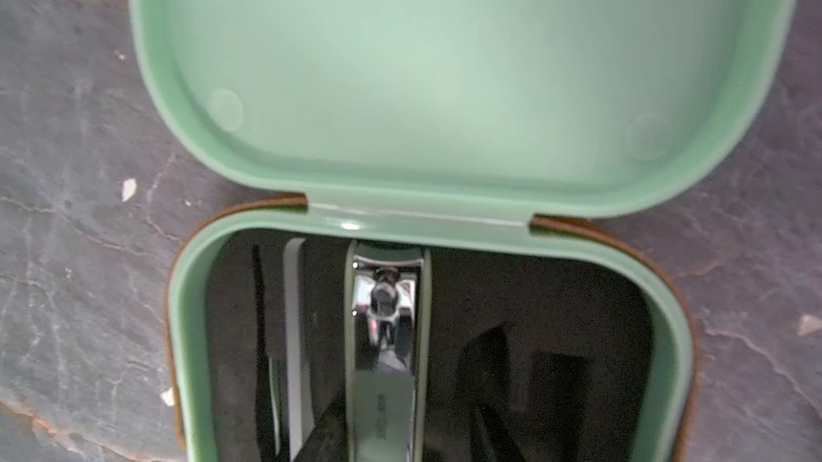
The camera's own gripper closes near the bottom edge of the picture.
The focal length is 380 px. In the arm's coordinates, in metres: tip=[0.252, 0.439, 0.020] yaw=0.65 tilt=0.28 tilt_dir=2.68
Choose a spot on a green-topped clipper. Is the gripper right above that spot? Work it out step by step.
Green-topped clipper: pixel (387, 363)
Going straight down, the gripper lands at: (414, 439)
Error right in the image ≈ -0.005 m
Error up in the image ≈ 0.024 m
Image right, in the arm's axes = (cos(yaw), sin(yaw)) = (cos(0.65), sin(0.65)) = (0.796, 0.605)
Image up, in the arm's axes = (-sin(yaw), cos(yaw)) = (-0.605, 0.796)
Move = error right × image right + error up × image up = -0.005 × (0.796, 0.605) + 0.024 × (-0.605, 0.796) = (-0.018, 0.016) m
Target = tip + move = (0.252, 0.439) + (-0.018, 0.016) = (0.234, 0.455) m
Length of the move = √((-0.018)² + 0.016²) = 0.024 m
Lined up (within 0.02 m)? 0.024 ≥ 0.02, so no
